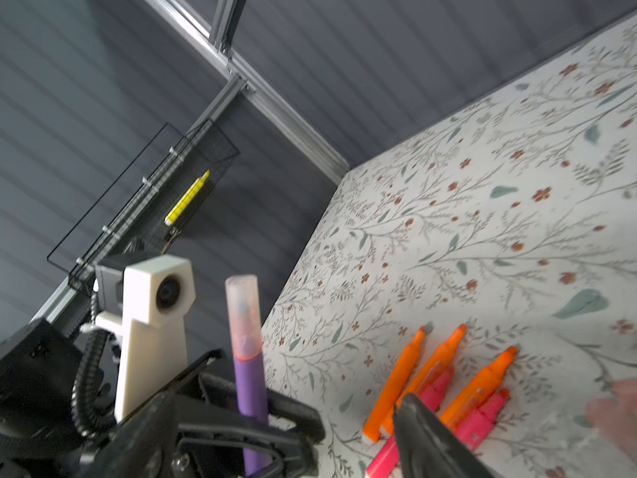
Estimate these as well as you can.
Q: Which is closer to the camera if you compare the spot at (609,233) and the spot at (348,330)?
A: spot at (609,233)
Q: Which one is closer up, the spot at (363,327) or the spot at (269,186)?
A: spot at (363,327)
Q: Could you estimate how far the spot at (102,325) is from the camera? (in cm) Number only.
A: 14.7
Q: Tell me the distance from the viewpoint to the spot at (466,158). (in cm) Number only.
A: 46.2
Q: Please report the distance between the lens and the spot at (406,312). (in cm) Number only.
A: 36.8
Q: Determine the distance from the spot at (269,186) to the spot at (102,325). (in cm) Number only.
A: 66.1
